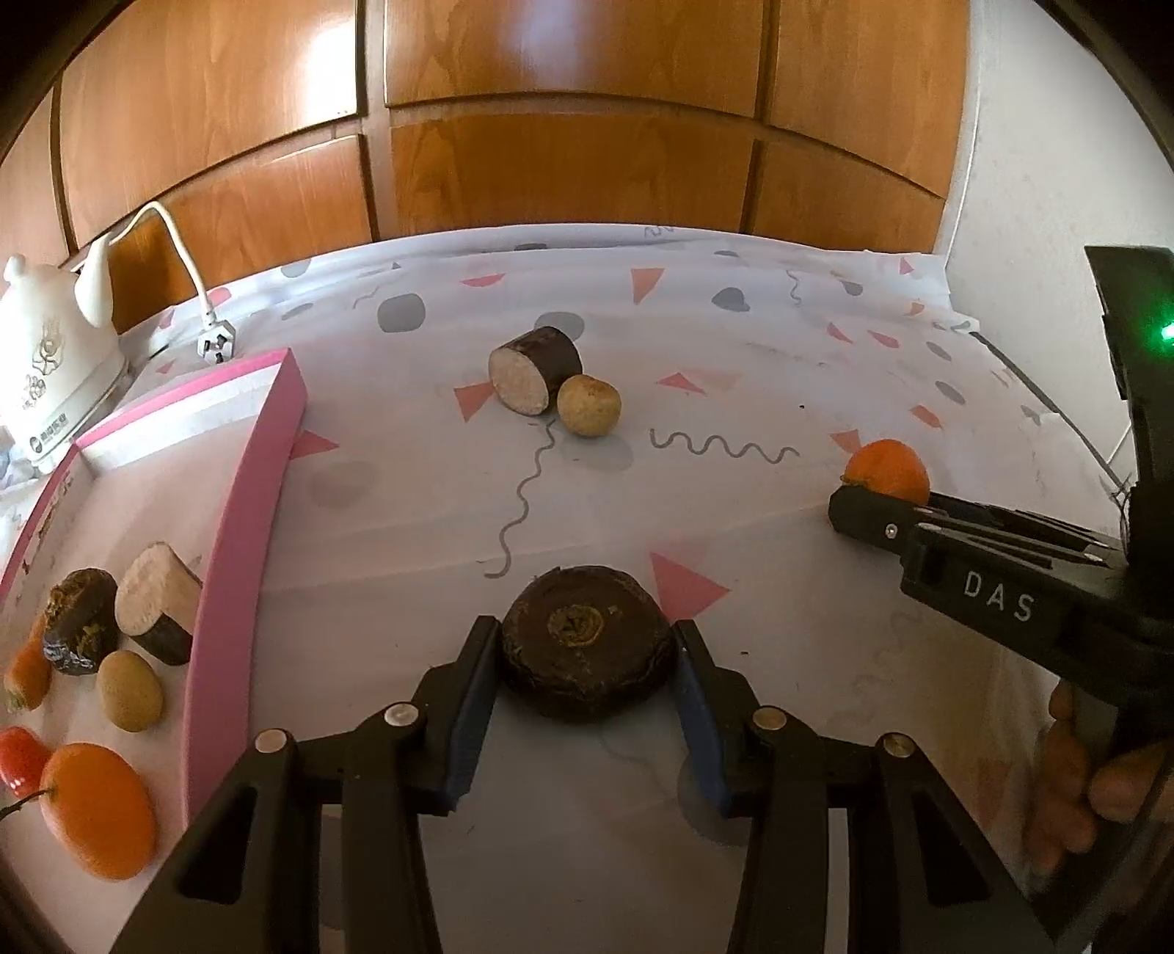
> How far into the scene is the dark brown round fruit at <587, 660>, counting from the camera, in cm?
9.8 cm
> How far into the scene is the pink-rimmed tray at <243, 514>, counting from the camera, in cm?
11.4 cm
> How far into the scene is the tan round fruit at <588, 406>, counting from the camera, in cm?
17.5 cm
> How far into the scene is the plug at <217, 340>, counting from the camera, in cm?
22.8 cm
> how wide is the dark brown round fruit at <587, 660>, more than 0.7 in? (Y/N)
Y
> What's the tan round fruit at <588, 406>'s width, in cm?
2.7 cm
